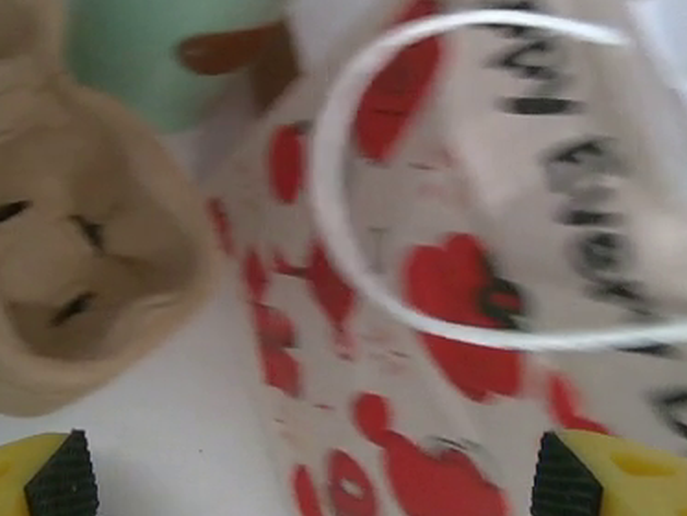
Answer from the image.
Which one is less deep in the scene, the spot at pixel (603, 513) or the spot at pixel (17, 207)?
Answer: spot at pixel (603, 513)
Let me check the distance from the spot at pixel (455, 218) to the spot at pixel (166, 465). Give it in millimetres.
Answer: 207
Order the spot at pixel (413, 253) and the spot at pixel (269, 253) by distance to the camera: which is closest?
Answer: spot at pixel (413, 253)
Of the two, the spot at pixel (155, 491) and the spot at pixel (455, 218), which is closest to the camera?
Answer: spot at pixel (455, 218)
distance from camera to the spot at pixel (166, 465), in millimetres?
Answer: 352
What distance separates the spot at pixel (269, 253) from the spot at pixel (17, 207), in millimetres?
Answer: 111
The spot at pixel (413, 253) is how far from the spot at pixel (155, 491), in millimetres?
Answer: 187
